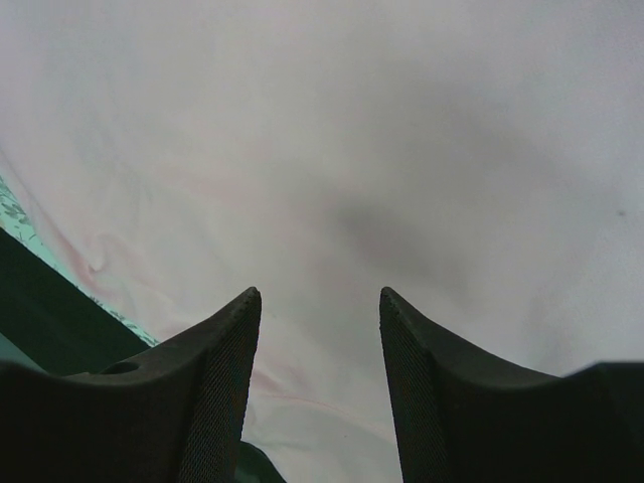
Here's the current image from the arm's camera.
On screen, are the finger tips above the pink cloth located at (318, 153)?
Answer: No
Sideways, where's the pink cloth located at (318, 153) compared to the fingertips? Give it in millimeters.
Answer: Left 1 millimeter
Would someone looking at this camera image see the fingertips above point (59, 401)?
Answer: Yes
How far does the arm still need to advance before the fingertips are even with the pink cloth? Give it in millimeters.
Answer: 83 millimeters
